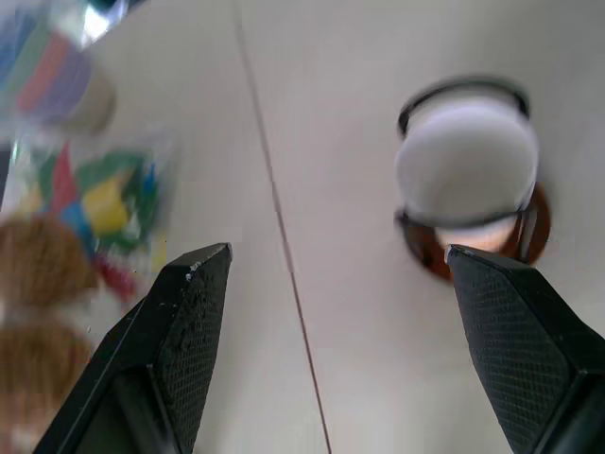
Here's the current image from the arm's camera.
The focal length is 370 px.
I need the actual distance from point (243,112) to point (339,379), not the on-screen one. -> Approx. 11in.
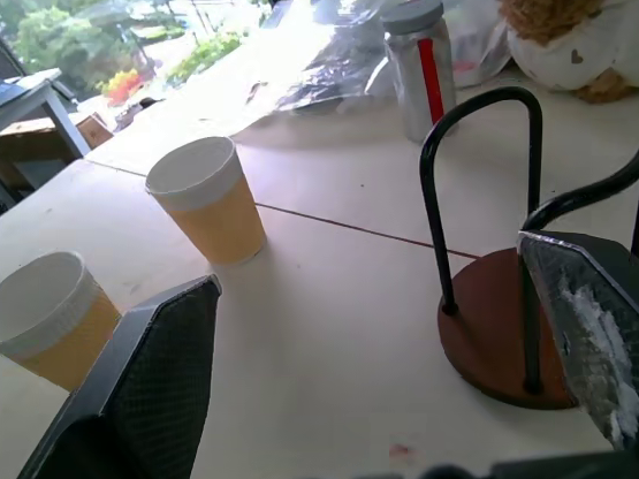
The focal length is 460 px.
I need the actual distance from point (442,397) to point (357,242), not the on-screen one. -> Approx. 6in.
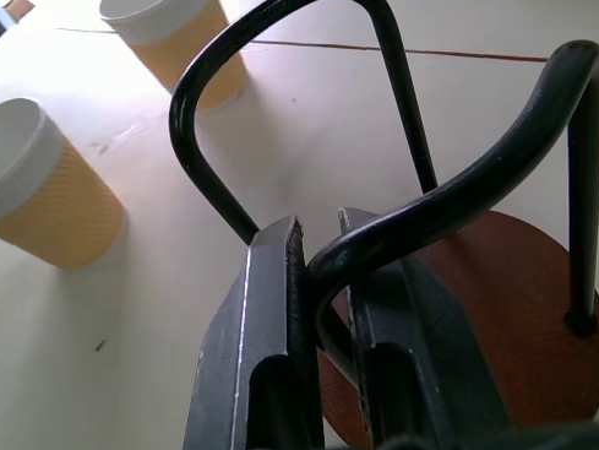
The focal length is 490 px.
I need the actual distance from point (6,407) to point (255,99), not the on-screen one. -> Approx. 9in.
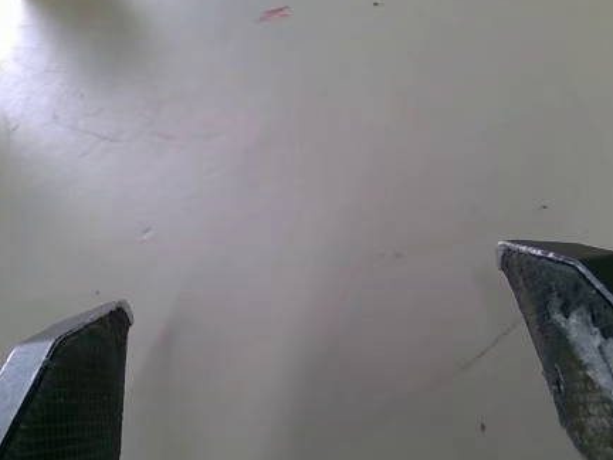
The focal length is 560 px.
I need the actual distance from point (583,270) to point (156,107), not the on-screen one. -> Approx. 6in.
